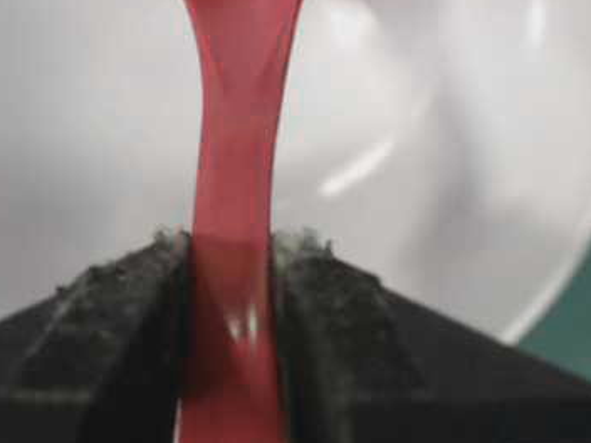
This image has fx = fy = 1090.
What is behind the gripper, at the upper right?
It is a smooth, shiny white object with a curved edge, possibly a plate or bowl.
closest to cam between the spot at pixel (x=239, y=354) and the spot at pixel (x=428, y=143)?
Should be the spot at pixel (x=239, y=354).
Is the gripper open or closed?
Closed on an object
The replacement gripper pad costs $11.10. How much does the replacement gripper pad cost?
$11.10
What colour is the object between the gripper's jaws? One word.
Red
